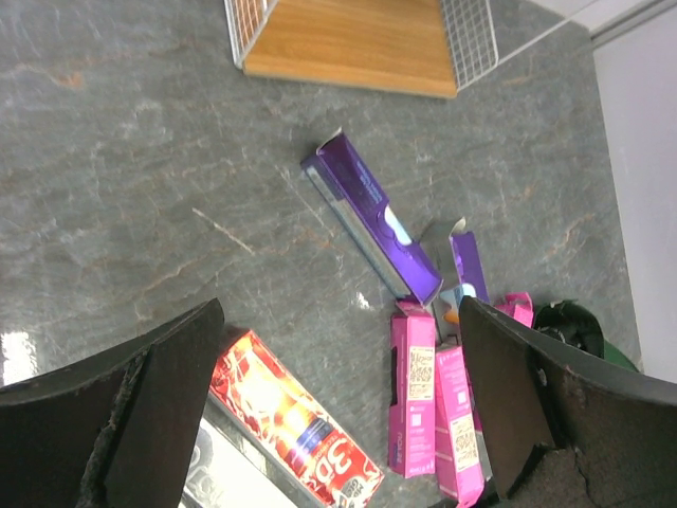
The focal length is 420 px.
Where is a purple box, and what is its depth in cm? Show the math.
Position in the image: (342, 177)
Edge pixels: (320, 146), (428, 303)
Apparent span = sqrt((428 - 320)**2 + (303 - 146)**2) = 191 px
Physical span ~ 19.1 cm
Distance = focal length * physical span / apparent span = 420 * 19.1 / 191 = 42.0 cm
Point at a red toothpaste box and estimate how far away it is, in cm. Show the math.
Position in the image: (302, 438)
Edge pixels: (269, 452), (320, 406)
Apparent span = sqrt((320 - 269)**2 + (452 - 406)**2) = 69 px
Physical span ~ 5.5 cm
Distance = focal length * physical span / apparent span = 420 * 5.5 / 69 = 33.5 cm
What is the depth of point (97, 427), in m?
0.075
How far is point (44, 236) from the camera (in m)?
0.307
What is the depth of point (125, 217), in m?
0.337
